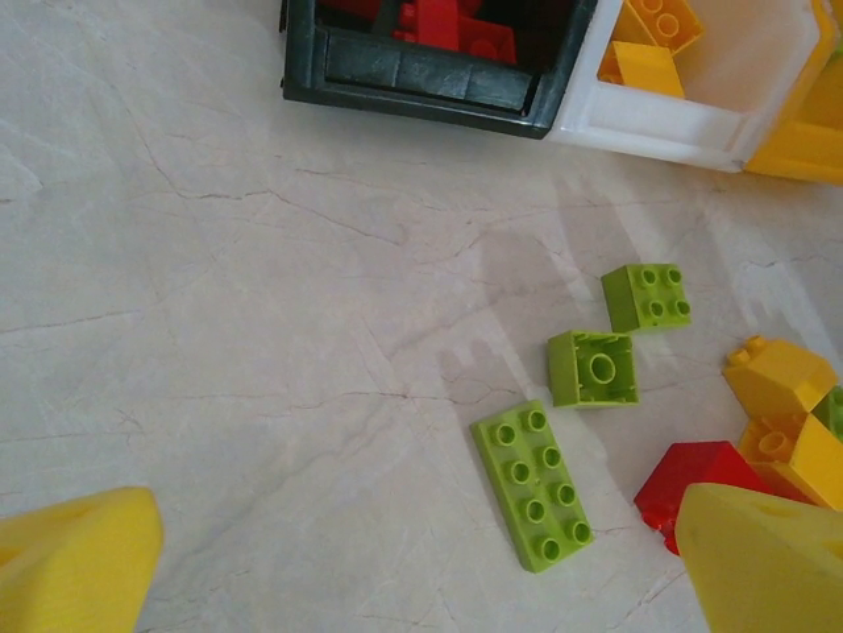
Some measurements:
Q: How much reach is still needed along the approach axis to get level with the long green brick seen at (534, 484)? A rough figure will do. Use a full sentence.
A: For the fingertips to be even with the long green brick seen at (534, 484), the arm must advance 4 inches.
Q: The long green brick seen at (534, 484) - right of the hand or not? Write 1 for yes and 0 for no.
A: 1
